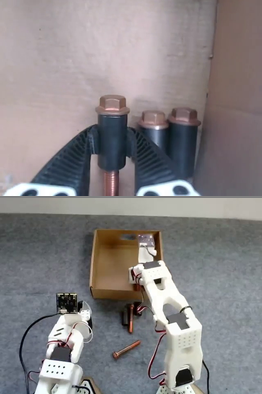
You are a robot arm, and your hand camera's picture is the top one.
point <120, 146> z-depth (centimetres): 12
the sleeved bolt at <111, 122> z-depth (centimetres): 11
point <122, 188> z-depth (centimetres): 14
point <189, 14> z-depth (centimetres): 14
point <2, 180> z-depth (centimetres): 15
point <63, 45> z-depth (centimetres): 15
